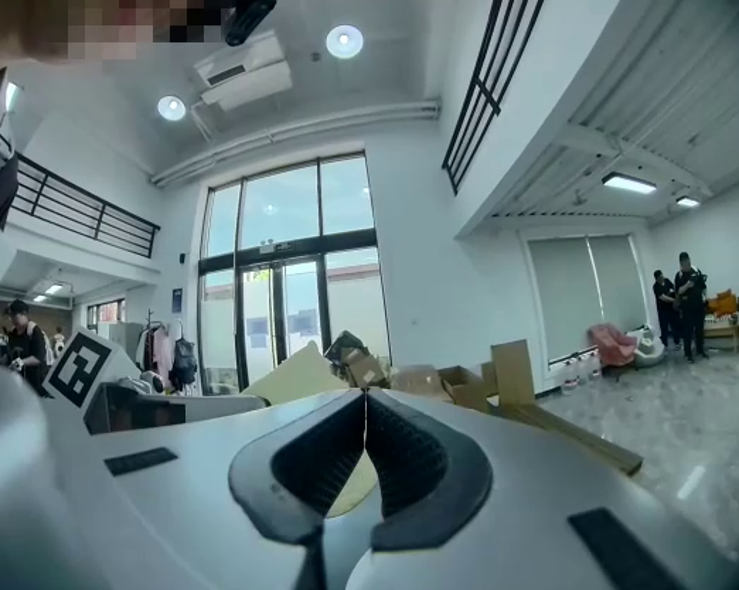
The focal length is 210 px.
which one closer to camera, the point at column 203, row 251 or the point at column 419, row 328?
the point at column 419, row 328
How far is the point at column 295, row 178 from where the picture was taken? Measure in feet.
approx. 11.8 ft
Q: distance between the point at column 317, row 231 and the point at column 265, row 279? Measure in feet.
approx. 4.0 ft
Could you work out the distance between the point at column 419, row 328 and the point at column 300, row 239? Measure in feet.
approx. 7.7 ft
